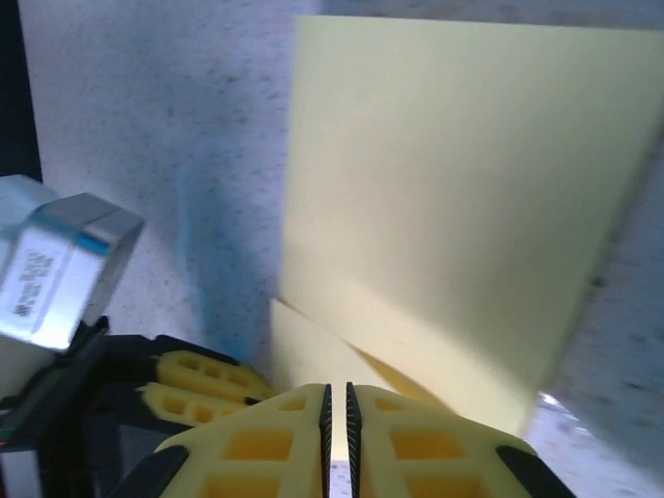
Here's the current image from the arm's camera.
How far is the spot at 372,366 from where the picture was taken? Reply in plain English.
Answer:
Approximately 134 millimetres.
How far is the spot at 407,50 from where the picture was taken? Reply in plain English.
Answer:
Approximately 106 millimetres.
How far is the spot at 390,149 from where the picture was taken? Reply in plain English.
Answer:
Approximately 115 millimetres.
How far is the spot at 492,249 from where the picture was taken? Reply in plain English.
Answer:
Approximately 98 millimetres.
